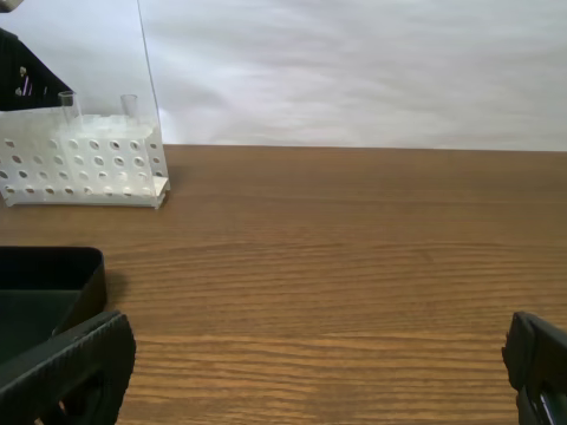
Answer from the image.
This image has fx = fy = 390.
Input: How far from the tips of my gripper is the tray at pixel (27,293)?
a. 35 cm b. 64 cm c. 19 cm
Output: a
